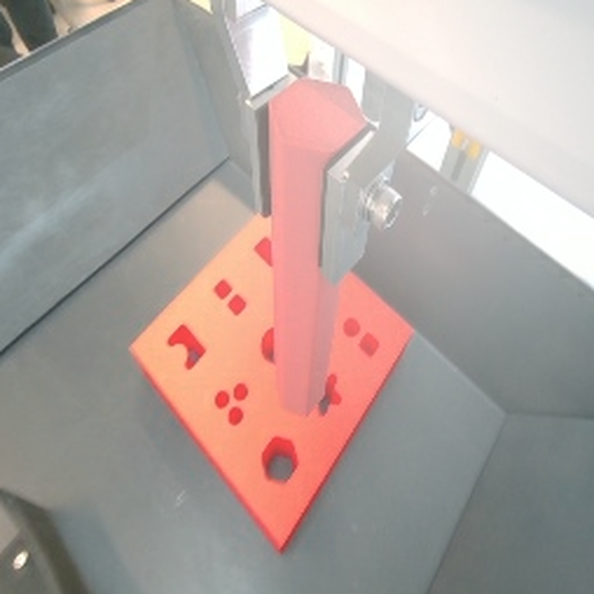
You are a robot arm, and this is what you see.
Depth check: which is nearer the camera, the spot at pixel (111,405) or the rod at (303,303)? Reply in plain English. I'd say the rod at (303,303).
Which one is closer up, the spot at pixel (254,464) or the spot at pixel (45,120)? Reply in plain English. It's the spot at pixel (254,464).
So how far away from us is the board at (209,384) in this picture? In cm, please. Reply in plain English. The depth is 39 centimeters.
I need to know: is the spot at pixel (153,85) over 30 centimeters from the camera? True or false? True
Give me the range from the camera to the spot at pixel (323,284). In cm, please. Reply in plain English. I'd say 16 centimeters.
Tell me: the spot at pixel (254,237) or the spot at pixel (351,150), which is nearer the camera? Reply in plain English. That would be the spot at pixel (351,150).
